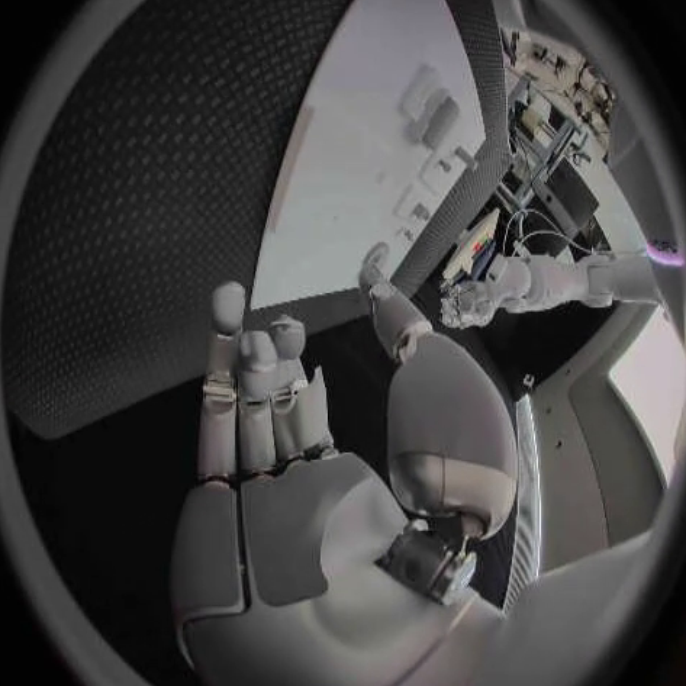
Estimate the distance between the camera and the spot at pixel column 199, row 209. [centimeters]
12.6 cm
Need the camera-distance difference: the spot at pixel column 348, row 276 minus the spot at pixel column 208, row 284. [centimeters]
18.7 cm
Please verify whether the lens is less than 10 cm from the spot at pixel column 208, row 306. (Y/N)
N
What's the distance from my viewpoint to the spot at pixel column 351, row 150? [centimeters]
17.0 cm
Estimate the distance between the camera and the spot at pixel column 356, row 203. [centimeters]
23.7 cm
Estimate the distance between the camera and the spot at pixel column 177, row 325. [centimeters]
18.5 cm
